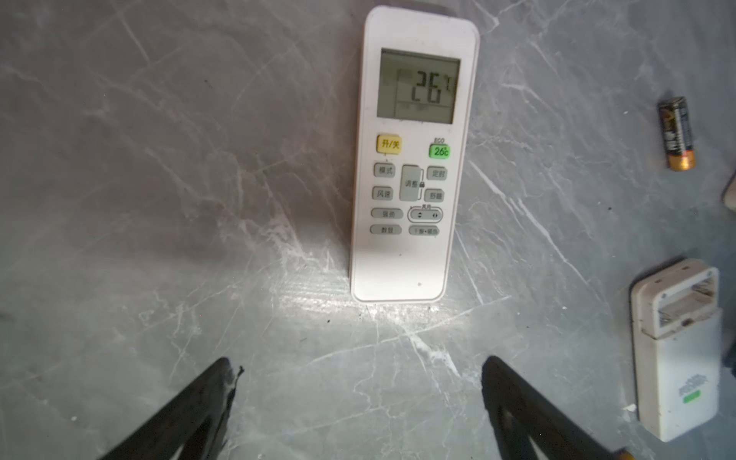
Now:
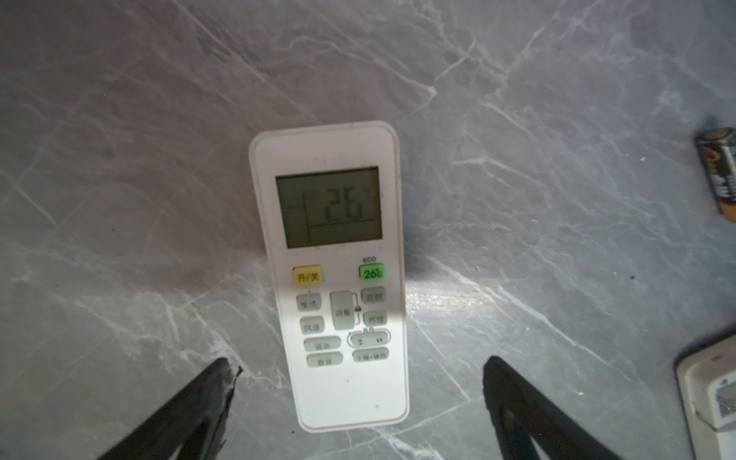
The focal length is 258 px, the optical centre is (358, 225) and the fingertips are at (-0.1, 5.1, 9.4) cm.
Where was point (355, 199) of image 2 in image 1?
[437, 85]
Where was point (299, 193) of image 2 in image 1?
[396, 69]
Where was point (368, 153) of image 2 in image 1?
[456, 46]
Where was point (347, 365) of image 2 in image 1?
[404, 237]
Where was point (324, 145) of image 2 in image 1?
[425, 30]
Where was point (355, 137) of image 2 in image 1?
[449, 29]
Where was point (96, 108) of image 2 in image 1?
out of view
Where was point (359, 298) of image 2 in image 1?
[425, 174]
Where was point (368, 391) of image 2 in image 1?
[415, 267]
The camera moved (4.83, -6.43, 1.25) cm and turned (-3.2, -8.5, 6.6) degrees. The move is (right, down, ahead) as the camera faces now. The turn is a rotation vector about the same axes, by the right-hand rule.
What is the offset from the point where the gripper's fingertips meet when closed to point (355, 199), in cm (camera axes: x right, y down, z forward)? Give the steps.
Same point in image 1: (437, 85)
Lens distortion: small
Without the rotation = (437, 85) rotated by (3.2, 8.5, -6.6) degrees = (465, 46)
Shift in y = 46 - 199 = -153 px
Pixels from centre = 46 - 225 = -179 px
Depth = (focal length * move down - pixels from centre * move ahead) / shift = (258 * (-6.43) - (-179) * 1.25) / (-153) = (-1658.94 - (-223.75)) / (-153) = -1435.19 / (-153) = 9.4 cm
Right of the camera = (x - centre x) * depth / focal length = (355 - 358) * 9.4 / 258 = -0.1 cm
Down from the camera = (y - centre y) * depth / focal length = (199 - 225) * 9.4 / 258 = -0.9 cm
From the fingertips = (right, down, depth) - fingertips = (-0.1, -0.9, 9.4) - (-0.1, 5.1, 9.4) = (0.0, -6.0, 0.0) cm
Would closing now pinch that exact spot? no
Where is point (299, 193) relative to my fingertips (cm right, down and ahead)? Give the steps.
Same point in image 1: (396, 69)
Lens distortion: small
Without the rotation = (396, 69) rotated by (3.2, 8.5, -6.6) degrees = (418, 38)
Shift in y = 38 - 193 = -155 px
Pixels from centre = 38 - 225 = -187 px
Depth = (focal length * move down - pixels from centre * move ahead) / shift = (258 * (-6.43) - (-187) * 1.25) / (-155) = (-1658.94 - (-233.75)) / (-155) = -1425.19 / (-155) = 9.2 cm
Right of the camera = (x - centre x) * depth / focal length = (299 - 358) * 9.2 / 258 = -2.1 cm
Down from the camera = (y - centre y) * depth / focal length = (193 - 225) * 9.2 / 258 = -1.1 cm
From the fingertips = (right, down, depth) - fingertips = (-2.1, -1.1, 9.2) - (-0.1, 5.1, 9.4) = (-2.0, -6.2, -0.2) cm
Would closing now pinch that exact spot? no
